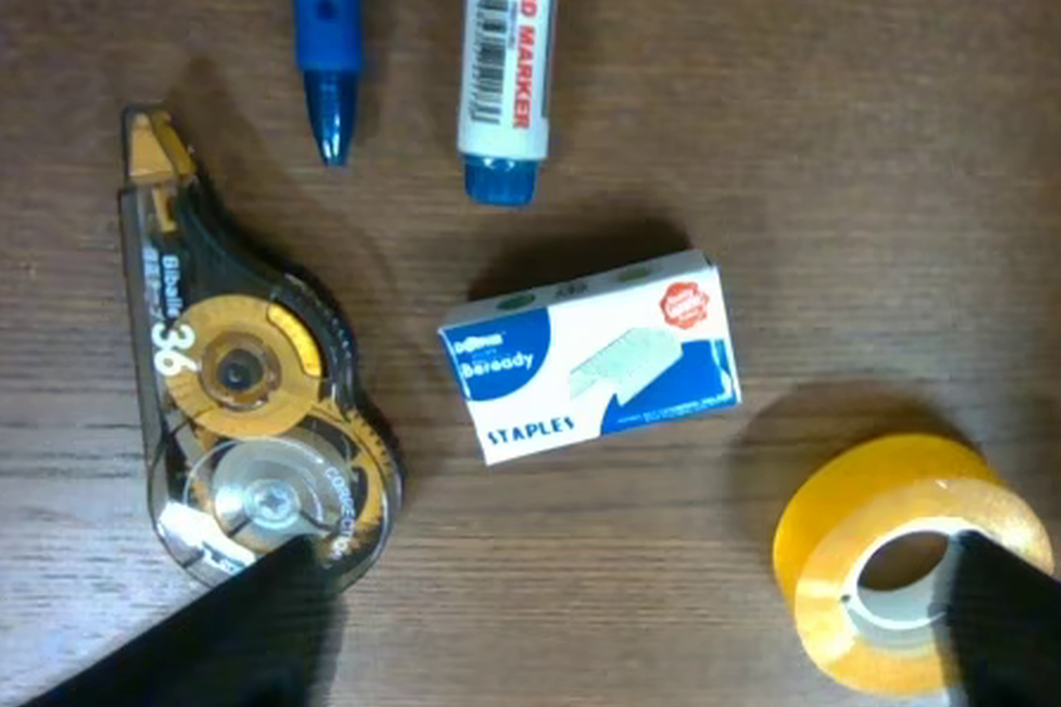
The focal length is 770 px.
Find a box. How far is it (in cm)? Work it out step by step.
Position in the image: (589, 357)
Edges: (461, 388), (728, 323)
Size in the image = sqrt((728 - 461)**2 + (388 - 323)**2) = 275 px
Physical size ~ 5.2 cm
Depth = focal length * physical size / size in the image = 770 * 5.2 / 275 = 14.6 cm
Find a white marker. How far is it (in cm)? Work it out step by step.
Position in the image: (511, 36)
Edges: (465, 34), (550, 40)
Size in the image = sqrt((550 - 465)**2 + (40 - 34)**2) = 85 px
Physical size ~ 1.4 cm
Depth = focal length * physical size / size in the image = 770 * 1.4 / 85 = 12.7 cm
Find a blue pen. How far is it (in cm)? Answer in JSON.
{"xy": [321, 41], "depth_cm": 13.2}
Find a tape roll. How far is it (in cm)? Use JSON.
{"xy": [907, 487], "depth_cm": 15.5}
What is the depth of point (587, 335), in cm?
14.3
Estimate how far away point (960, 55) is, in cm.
15.0
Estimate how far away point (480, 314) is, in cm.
14.6
